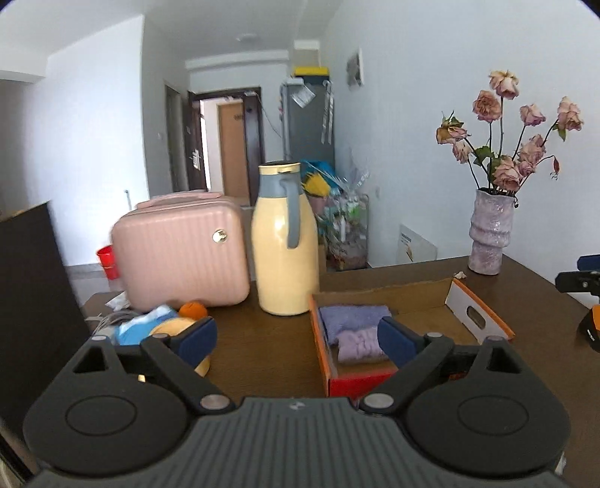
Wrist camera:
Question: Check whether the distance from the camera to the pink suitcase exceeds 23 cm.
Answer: Yes.

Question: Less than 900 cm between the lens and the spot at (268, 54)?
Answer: Yes.

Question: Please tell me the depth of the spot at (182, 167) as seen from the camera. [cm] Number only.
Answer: 372.6

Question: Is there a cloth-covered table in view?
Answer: No.

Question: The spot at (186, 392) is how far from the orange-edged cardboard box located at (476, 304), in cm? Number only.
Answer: 55.5

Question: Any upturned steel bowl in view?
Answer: No.

